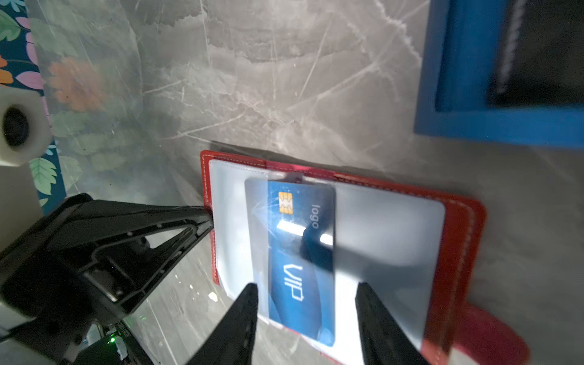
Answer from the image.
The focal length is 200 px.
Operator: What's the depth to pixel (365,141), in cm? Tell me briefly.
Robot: Maybe 9.3 cm.
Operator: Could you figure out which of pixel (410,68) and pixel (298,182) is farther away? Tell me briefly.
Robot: The farther one is pixel (298,182).
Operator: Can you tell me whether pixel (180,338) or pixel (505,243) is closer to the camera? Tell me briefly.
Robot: That's pixel (505,243).
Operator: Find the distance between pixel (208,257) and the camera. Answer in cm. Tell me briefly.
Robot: 18.2 cm or so.
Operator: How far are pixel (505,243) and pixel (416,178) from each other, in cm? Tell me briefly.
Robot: Roughly 3.6 cm.
